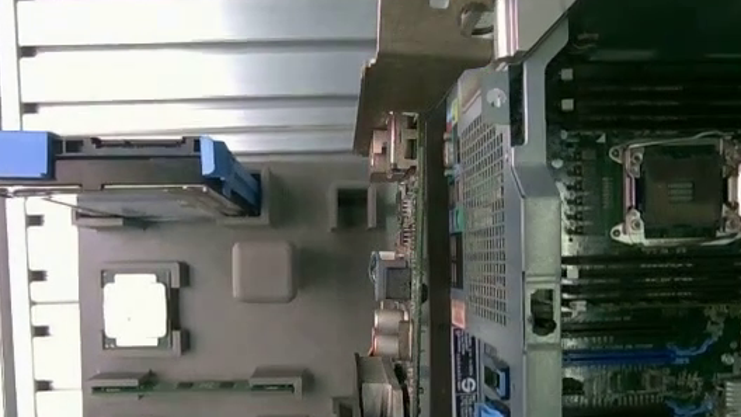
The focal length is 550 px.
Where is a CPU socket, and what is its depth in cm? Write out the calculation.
Position in the image: (685, 186)
Endpoints: (681, 140), (683, 244)
Span in pixels = √((683 − 681)² + (244 − 140)²) = 104 px
Real span ≈ 7.3 cm
Distance = focal length × real span ÷ span in pixels = 550 × 7.3 ÷ 104 = 38.6 cm
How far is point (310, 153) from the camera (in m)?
0.403
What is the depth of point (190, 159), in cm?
24.4
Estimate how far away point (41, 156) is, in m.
0.235
